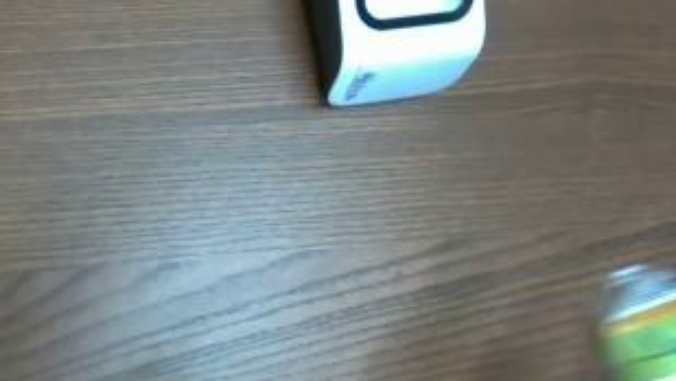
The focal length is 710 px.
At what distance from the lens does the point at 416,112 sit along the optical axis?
18.89 inches

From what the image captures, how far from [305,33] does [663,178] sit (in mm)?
268

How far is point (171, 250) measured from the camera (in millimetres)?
410

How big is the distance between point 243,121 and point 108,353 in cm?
16.3

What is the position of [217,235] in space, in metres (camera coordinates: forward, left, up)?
(0.421, 0.073, -0.027)

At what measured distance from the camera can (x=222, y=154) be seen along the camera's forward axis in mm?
433

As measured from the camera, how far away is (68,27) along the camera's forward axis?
421 mm

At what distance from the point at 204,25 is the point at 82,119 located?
0.098 meters

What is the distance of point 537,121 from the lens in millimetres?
506

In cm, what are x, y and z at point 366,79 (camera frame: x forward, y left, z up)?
(42.6, -1.4, 6.3)

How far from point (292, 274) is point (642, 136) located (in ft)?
0.886

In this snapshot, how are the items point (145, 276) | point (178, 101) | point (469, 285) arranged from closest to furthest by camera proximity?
point (145, 276)
point (178, 101)
point (469, 285)

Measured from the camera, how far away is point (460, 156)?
48.2 cm

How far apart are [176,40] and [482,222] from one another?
0.744ft

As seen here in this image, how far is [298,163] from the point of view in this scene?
1.466 feet

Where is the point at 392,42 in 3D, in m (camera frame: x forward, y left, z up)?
(0.411, -0.028, 0.081)

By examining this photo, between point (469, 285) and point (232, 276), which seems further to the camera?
point (469, 285)

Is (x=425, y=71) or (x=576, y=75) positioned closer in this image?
(x=425, y=71)

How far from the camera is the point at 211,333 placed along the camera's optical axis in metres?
0.407

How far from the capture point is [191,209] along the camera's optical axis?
420 millimetres

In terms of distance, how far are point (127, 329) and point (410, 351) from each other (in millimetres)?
173

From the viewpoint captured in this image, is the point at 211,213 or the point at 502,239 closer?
the point at 211,213

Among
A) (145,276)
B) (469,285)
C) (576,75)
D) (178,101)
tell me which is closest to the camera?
(145,276)
